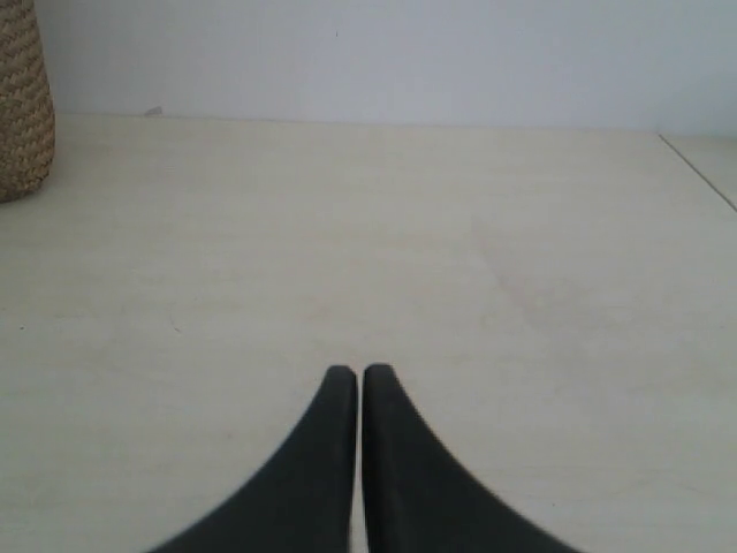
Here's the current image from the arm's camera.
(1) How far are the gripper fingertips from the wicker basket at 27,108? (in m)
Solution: 0.444
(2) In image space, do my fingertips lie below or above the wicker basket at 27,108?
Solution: below
